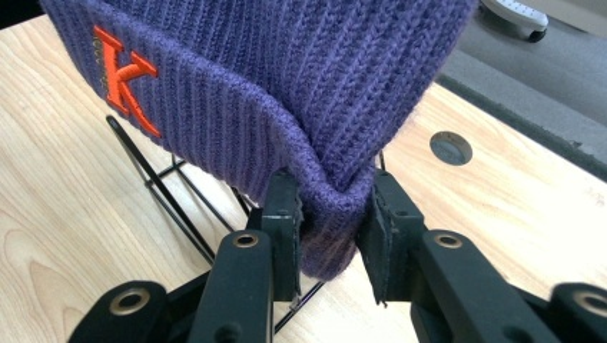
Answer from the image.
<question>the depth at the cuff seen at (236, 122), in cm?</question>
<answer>11.2 centimetres</answer>
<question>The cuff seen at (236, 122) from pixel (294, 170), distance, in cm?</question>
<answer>3.3 centimetres</answer>
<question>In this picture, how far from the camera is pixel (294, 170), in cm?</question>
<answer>9.4 centimetres</answer>
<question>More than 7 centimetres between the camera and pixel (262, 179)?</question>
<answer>yes</answer>
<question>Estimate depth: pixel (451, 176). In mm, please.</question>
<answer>337 millimetres</answer>
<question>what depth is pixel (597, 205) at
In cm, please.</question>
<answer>32.8 centimetres</answer>
